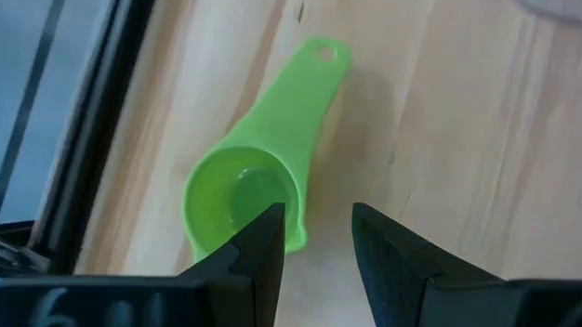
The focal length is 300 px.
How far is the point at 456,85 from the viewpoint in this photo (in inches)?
6.52

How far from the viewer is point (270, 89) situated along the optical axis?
0.158 m

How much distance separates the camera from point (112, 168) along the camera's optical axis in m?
0.211

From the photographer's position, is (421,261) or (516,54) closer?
(421,261)

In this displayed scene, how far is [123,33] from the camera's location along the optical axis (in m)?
0.207

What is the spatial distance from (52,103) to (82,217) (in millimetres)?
1237

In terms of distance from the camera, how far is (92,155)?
205 mm

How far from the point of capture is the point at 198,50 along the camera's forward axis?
20.4 cm

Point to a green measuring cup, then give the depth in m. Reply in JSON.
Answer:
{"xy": [244, 192], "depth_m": 0.173}

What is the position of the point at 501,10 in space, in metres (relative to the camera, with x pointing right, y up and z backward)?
(0.116, 0.085, -0.163)

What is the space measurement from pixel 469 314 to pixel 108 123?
0.230 m

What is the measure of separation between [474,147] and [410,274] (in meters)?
0.126

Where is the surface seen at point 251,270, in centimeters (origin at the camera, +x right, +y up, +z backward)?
(-0.8, -2.2, -6.0)

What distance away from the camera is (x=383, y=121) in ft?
0.568

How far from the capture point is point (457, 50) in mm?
167

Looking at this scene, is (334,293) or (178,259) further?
(178,259)

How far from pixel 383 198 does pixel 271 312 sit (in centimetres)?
10.8
